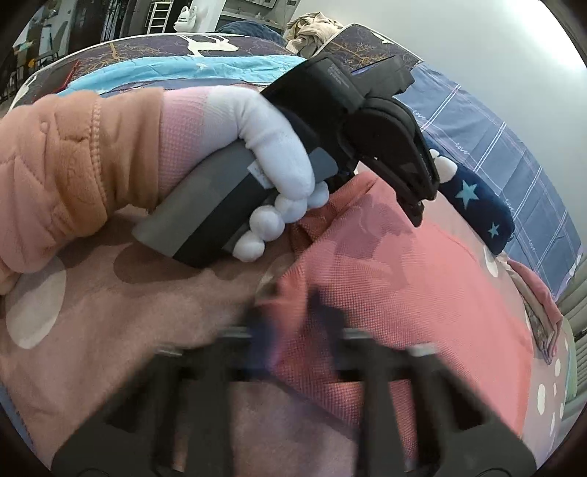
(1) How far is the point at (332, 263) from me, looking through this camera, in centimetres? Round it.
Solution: 13 cm
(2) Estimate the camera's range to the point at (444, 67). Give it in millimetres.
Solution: 757 mm
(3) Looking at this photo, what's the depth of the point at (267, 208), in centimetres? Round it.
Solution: 11 cm
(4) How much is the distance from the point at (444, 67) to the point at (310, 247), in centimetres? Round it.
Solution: 136 cm
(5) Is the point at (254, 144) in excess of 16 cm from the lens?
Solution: no
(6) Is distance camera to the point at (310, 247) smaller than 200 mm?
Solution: yes
